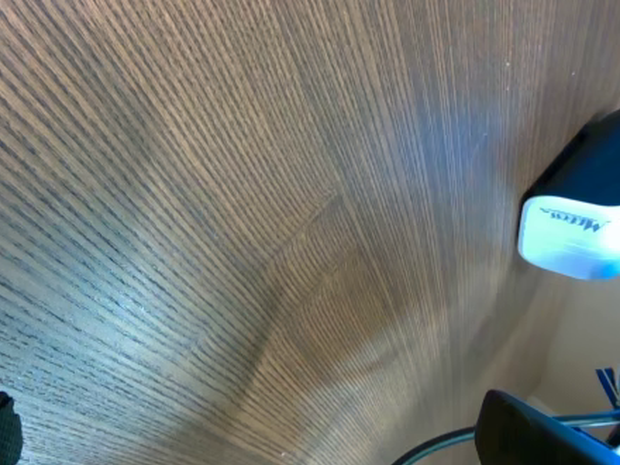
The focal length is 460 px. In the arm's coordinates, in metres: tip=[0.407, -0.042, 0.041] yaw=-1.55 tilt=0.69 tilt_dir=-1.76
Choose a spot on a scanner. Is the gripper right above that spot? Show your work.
Scanner: at (608, 190)
Spot straight below the gripper: (125, 287)
Error right in the picture ≈ 0.288 m
Error up in the picture ≈ -0.037 m (measured in the arm's xy plane; from this camera angle, the point appears above the landing spot)
Picture right, in the arm's axes = (cos(yaw), sin(yaw)) = (cos(-1.55), sin(-1.55)) = (0.021, -1.000)
Picture up, in the arm's axes = (-sin(yaw), cos(yaw)) = (1.000, 0.021)
Move = error right × picture right + error up × picture up = 0.288 × (0.021, -1.000) + (-0.037) × (1.000, 0.021) = (-0.031, -0.289) m
Goal = tip + move = (0.407, -0.042) + (-0.031, -0.289) = (0.376, -0.331) m
Distance to move = √((-0.031)² + (-0.289)²) = 0.291 m
Lined up (within 0.02 m)? 0.291 ≥ 0.02, so no
